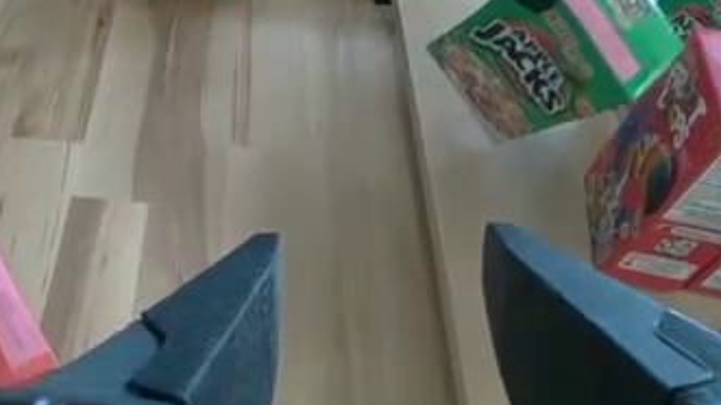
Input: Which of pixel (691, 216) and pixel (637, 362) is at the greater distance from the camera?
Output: pixel (691, 216)
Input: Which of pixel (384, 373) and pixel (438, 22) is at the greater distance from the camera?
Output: pixel (438, 22)
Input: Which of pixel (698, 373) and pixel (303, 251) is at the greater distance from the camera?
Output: pixel (303, 251)
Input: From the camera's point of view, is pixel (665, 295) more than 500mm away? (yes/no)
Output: No
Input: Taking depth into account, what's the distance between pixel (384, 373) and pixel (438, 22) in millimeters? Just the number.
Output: 242
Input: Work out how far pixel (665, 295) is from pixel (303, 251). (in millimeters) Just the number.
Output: 197
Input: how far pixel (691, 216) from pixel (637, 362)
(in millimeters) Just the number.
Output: 297
